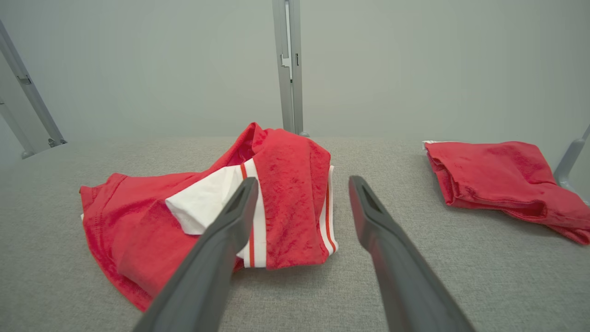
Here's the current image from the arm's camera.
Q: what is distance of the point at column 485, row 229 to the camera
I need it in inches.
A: About 9.6 inches from the camera.
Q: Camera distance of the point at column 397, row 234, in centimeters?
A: It's 7.6 centimeters away.
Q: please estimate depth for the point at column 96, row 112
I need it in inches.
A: Its depth is about 31.2 inches.
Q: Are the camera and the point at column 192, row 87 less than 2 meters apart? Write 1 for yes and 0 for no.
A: 1
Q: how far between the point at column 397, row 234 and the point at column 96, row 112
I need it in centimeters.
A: Roughly 105.6 centimeters in a straight line.
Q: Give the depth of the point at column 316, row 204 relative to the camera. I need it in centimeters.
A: That's 21.4 centimeters.
